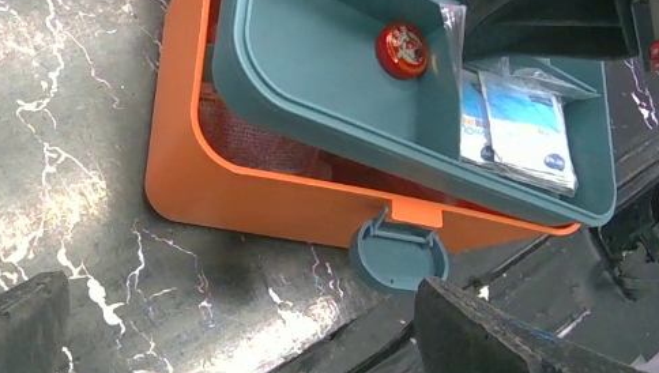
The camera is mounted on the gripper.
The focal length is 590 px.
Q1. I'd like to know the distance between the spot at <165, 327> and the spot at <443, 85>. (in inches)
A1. around 7.8 inches

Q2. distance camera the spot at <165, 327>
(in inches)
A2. around 12.8 inches

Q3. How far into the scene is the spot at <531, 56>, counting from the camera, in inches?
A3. around 12.0 inches

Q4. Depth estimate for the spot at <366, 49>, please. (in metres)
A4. around 0.271 metres

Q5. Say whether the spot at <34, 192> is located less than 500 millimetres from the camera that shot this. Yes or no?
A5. yes

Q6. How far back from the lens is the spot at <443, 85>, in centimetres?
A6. around 27.0 centimetres

